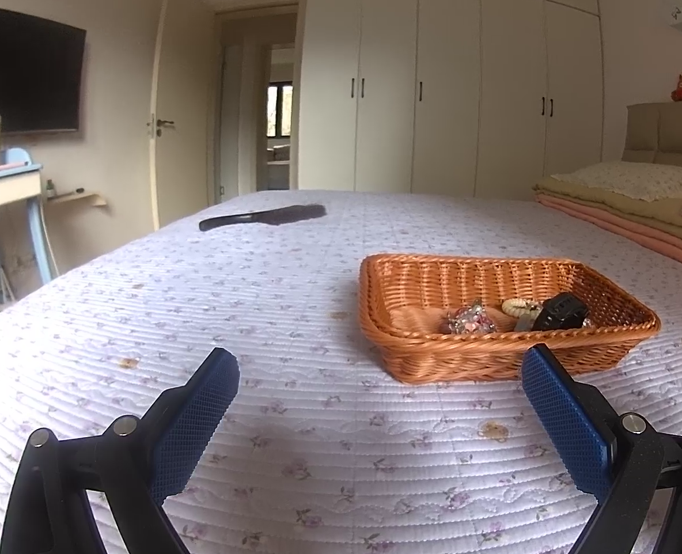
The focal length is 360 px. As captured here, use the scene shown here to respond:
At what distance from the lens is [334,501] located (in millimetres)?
174

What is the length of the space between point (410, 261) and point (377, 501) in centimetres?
27.7

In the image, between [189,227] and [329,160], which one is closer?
[189,227]

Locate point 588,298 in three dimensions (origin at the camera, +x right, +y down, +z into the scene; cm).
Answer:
(29.1, 3.1, 34.6)

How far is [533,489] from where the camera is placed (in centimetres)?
16.5

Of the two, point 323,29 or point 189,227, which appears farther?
point 323,29

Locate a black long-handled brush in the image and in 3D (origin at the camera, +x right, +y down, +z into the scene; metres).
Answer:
[266,216], at (-0.184, -0.144, 0.846)

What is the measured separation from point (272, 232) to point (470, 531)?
2.245ft

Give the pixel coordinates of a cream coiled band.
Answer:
(519, 307)

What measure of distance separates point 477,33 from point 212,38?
2.125 meters

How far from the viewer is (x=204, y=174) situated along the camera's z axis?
273.9cm

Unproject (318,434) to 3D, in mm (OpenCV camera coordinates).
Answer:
(-17, 108, 227)

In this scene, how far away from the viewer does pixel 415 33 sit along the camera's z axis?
1761 mm

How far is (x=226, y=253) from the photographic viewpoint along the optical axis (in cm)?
61.0

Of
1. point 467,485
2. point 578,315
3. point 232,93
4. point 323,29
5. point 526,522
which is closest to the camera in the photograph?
point 526,522

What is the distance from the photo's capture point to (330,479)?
0.189 meters

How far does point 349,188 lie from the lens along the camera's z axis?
215.1 cm

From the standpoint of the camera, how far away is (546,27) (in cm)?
160.8

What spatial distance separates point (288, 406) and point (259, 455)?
53 mm
